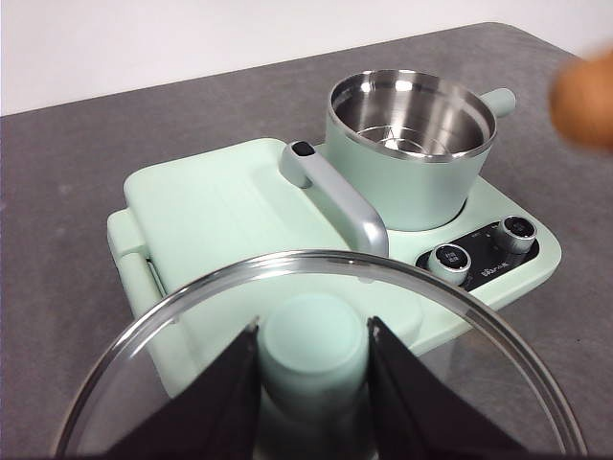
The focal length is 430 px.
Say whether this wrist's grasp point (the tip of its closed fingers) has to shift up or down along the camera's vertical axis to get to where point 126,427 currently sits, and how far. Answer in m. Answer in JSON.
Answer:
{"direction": "down", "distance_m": 0.037}

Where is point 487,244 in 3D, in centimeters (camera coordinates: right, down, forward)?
(15.8, 1.3, 39.8)

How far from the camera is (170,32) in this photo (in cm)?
64.3

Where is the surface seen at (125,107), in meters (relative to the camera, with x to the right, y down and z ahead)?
(-0.271, -0.178, 0.632)

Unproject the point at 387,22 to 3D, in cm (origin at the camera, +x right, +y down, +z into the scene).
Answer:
(14.1, -39.9, 83.8)

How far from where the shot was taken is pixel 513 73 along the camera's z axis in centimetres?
80.3

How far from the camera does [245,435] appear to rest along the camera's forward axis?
0.337 ft

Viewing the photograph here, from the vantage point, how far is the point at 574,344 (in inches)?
15.83

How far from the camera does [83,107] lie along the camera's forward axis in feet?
2.049

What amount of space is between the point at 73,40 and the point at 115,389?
1.928 ft

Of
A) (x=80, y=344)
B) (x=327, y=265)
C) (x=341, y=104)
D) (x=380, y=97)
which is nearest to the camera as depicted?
(x=327, y=265)

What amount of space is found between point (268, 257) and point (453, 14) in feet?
2.993

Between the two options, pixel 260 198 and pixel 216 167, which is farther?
pixel 216 167

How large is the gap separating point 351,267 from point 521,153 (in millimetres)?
525

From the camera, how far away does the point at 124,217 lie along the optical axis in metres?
0.368

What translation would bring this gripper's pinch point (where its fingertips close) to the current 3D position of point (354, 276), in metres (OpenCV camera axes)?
(0.017, -0.009, 0.068)

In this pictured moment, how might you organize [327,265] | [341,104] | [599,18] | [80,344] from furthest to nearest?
1. [599,18]
2. [341,104]
3. [80,344]
4. [327,265]

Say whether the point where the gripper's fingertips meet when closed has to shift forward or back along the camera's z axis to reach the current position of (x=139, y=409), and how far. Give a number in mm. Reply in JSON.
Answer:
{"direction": "forward", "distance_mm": 30}

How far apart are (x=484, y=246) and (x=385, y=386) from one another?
1.089 ft

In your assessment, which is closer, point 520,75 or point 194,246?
point 194,246

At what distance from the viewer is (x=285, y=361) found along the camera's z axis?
10.5 centimetres

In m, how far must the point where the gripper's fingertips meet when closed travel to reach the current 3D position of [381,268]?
0.075

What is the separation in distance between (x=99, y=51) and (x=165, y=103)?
107 mm

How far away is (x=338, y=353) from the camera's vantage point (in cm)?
10.7

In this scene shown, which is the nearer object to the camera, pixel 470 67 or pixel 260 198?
pixel 260 198

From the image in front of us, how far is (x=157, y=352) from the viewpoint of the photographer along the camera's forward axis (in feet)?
0.548

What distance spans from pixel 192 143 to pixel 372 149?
309 millimetres
